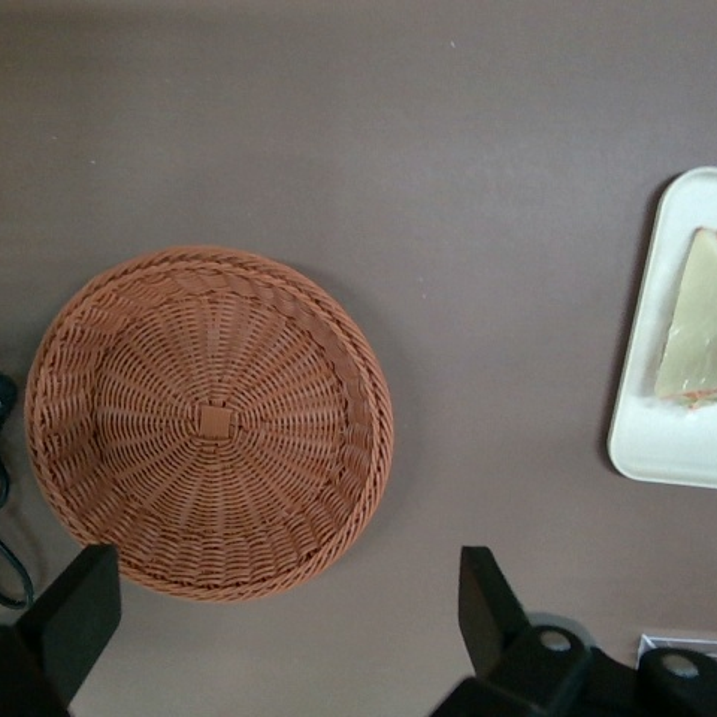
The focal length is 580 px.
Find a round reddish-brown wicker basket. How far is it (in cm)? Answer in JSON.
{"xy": [208, 414], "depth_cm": 49.4}
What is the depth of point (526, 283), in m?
0.489
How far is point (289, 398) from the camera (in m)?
0.494
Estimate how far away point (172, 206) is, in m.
0.477
